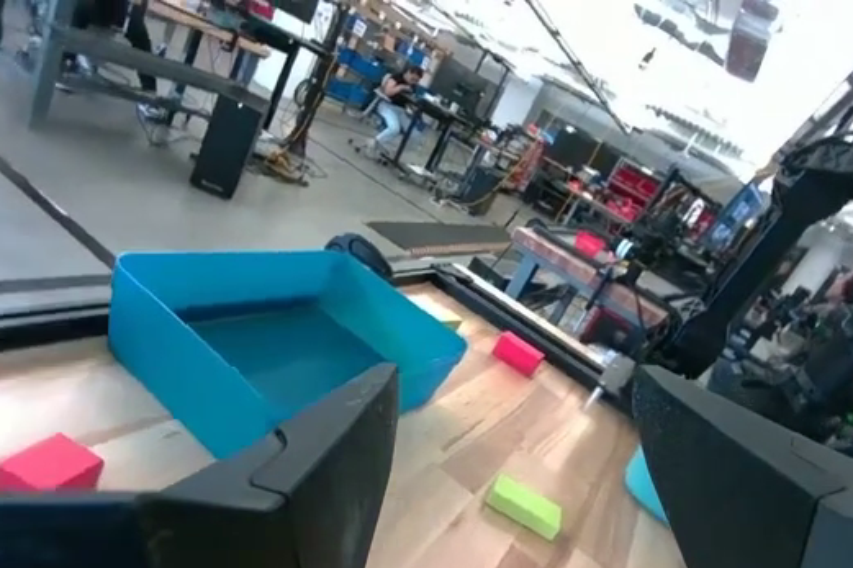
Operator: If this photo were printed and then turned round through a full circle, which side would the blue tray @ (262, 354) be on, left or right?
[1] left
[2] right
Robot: 1
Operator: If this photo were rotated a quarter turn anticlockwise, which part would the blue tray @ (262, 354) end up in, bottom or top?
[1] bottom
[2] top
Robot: 1
